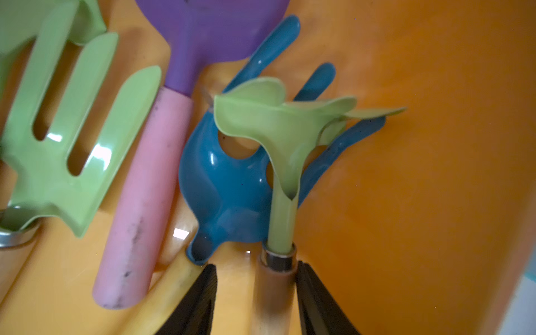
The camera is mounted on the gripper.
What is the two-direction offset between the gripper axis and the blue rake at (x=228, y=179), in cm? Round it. Left: 2 cm, then up: 4 cm.
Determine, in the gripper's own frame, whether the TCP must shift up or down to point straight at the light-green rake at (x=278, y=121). Up.
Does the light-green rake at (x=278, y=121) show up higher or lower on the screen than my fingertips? Higher.
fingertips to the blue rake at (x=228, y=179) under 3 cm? No.
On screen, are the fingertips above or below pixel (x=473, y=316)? Above.
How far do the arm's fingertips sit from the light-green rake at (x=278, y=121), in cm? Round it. Around 7 cm.
